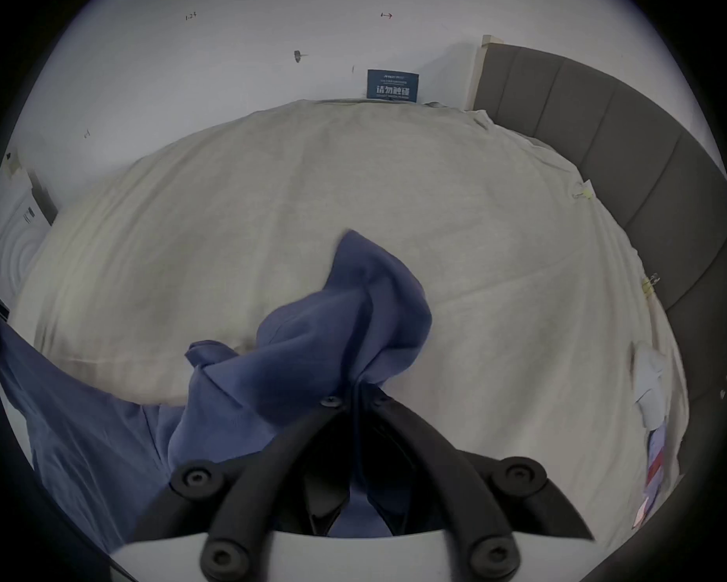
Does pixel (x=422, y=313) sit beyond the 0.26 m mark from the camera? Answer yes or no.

no

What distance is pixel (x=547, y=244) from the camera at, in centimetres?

17.4

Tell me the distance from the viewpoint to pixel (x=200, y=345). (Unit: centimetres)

11.1

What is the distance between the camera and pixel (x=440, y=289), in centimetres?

14.6

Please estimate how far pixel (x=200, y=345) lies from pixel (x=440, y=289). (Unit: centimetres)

16.1

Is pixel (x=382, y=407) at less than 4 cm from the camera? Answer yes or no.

no

